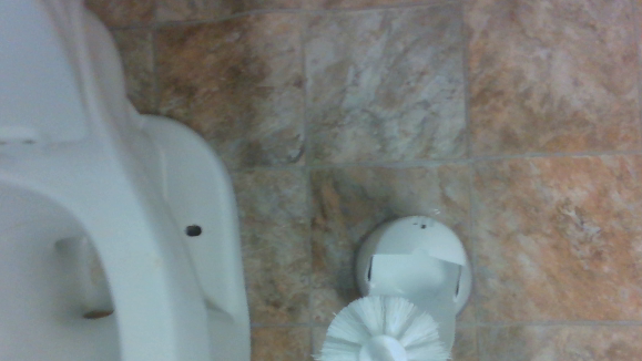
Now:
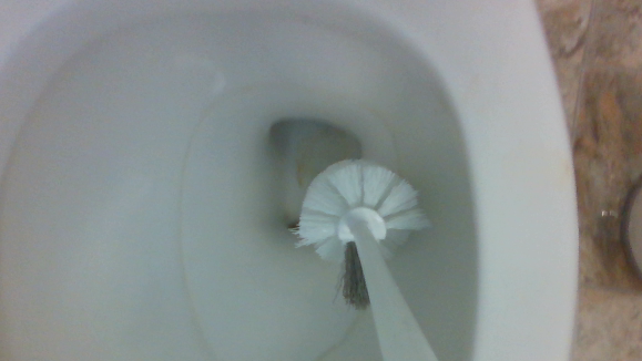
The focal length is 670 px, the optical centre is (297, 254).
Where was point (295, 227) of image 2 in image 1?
[93, 317]
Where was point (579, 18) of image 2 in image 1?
[297, 134]
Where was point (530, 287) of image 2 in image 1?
[143, 336]
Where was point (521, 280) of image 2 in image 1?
[138, 333]
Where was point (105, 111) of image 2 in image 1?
out of view
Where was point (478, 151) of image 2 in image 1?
[105, 258]
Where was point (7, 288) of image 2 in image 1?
out of view
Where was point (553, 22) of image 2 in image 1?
[279, 140]
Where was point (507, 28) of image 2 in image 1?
[112, 183]
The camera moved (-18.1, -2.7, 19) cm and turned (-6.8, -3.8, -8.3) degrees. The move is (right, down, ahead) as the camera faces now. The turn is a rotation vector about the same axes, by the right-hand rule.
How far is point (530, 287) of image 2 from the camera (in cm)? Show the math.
In image 1: (143, 336)
Lens distortion: small
Corrected for the turn = (143, 336) rotated by (6.8, 3.8, 8.3) degrees = (185, 236)
Disparity in x = 185 - 530 = -345 px
Pixels from centre = 185 - 297 = -112 px
Depth = (focal length * move right - pixels from centre * move ahead) / disparity = (670 * (-18.1) - (-112) * 19) / (-345) = (-12127 - (-2128)) / (-345) = -9999 / (-345) = 29.0 cm
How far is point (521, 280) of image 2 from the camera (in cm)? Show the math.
In image 1: (138, 333)
Lens distortion: small
Corrected for the turn = (138, 333) rotated by (6.8, 3.8, 8.3) degrees = (181, 233)
Disparity in x = 181 - 521 = -340 px
Pixels from centre = 181 - 297 = -116 px
Depth = (focal length * move right - pixels from centre * move ahead) / disparity = (670 * (-18.1) - (-116) * 19) / (-340) = (-12127 - (-2204)) / (-340) = -9923 / (-340) = 29.2 cm
